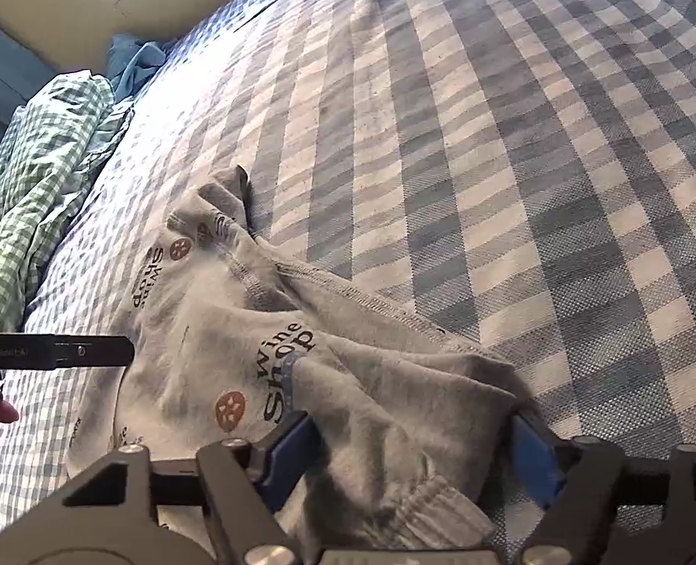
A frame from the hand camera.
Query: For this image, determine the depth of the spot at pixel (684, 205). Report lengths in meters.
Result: The camera is 0.15 m from the spot at pixel (684, 205).
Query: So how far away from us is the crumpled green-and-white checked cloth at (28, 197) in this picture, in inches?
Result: Close to 26 in.
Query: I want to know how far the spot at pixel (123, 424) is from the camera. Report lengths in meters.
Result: Looks like 0.24 m.
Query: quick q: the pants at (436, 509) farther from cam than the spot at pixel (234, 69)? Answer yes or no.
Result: no
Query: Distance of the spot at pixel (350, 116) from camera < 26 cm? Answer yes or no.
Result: no
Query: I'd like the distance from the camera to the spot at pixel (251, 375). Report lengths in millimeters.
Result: Roughly 183 mm.
